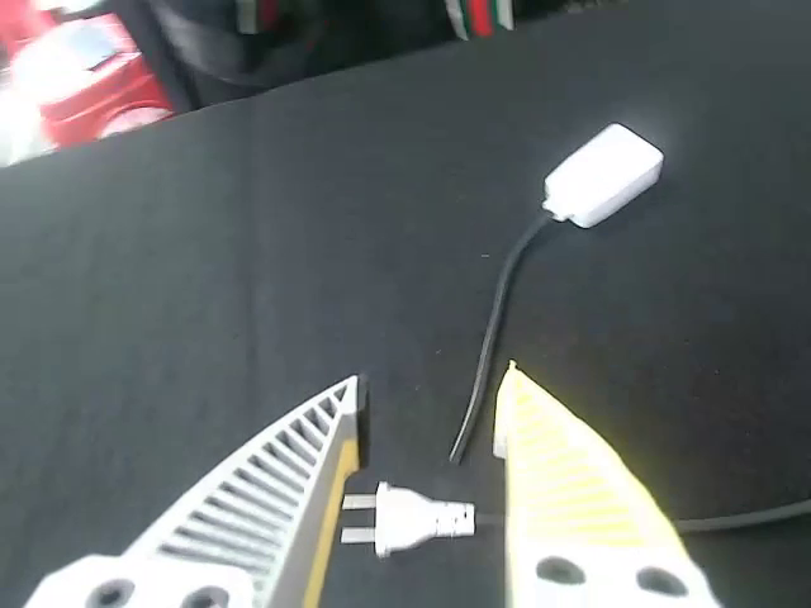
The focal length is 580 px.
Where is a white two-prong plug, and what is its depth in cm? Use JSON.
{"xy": [406, 518], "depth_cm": 22.4}
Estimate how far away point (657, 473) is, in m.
0.22
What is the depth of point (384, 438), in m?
0.25
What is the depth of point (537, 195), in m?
0.29
